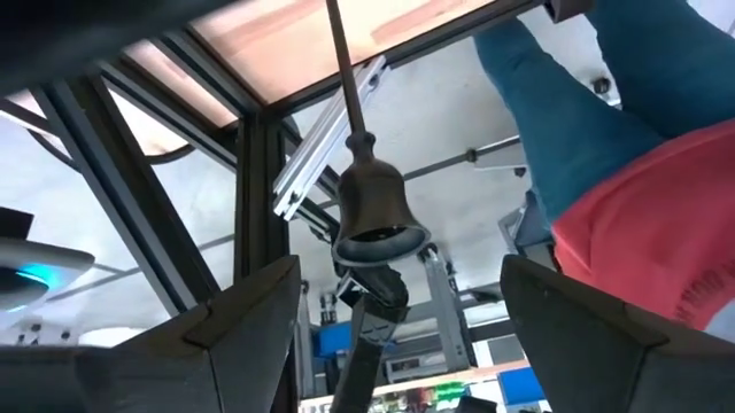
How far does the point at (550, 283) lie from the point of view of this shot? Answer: 84mm
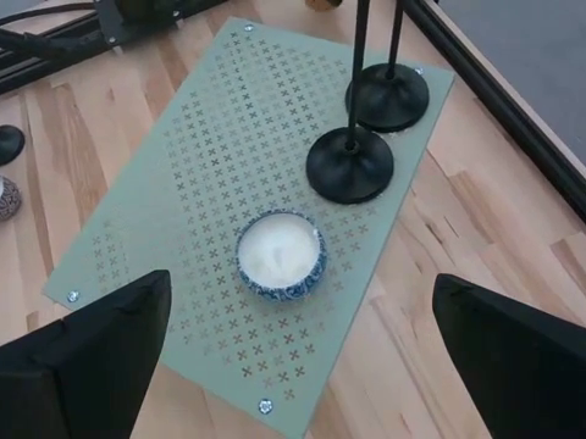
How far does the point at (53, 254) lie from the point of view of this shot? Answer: 481mm
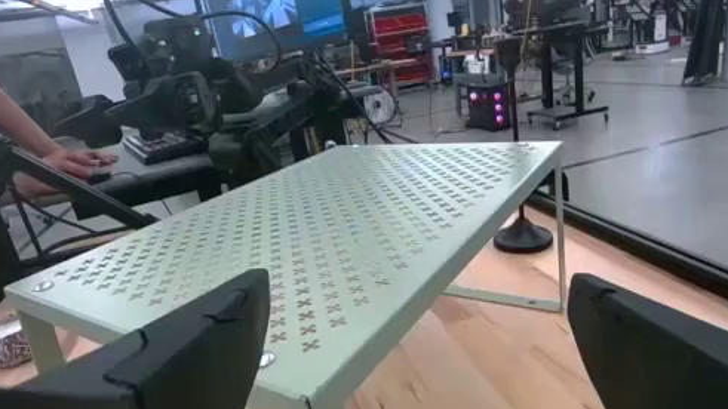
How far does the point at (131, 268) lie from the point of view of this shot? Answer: 268mm
